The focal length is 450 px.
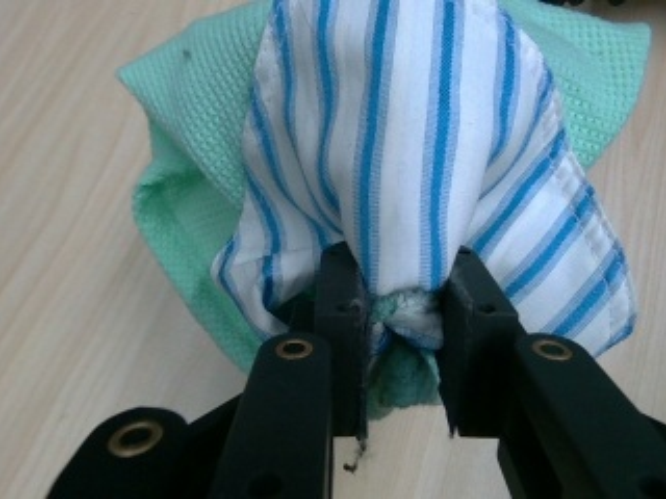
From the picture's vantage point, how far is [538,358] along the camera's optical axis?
6.6 cm

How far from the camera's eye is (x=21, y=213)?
0.244m

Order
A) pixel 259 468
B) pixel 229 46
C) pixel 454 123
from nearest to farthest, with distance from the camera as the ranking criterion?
pixel 259 468, pixel 454 123, pixel 229 46

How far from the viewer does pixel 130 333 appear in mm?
223

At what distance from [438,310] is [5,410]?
0.219 m

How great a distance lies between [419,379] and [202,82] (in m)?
0.081

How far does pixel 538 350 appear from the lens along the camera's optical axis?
6.9cm

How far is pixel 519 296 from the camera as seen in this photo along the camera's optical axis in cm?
9.6

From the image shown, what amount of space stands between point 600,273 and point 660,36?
11.32 inches

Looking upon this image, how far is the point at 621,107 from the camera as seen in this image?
0.351 feet

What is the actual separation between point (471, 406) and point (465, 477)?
151mm

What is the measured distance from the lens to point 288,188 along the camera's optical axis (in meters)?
0.099

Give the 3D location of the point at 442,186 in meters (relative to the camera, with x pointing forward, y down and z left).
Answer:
(0.083, -0.012, -0.020)

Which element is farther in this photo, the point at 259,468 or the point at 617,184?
the point at 617,184

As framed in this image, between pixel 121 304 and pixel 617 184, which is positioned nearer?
pixel 121 304

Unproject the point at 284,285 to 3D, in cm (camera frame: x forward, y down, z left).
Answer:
(9.9, 0.8, 1.0)

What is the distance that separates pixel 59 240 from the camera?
239mm

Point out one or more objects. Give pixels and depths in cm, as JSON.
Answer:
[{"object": "striped cloth", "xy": [415, 156], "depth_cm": 8.2}]
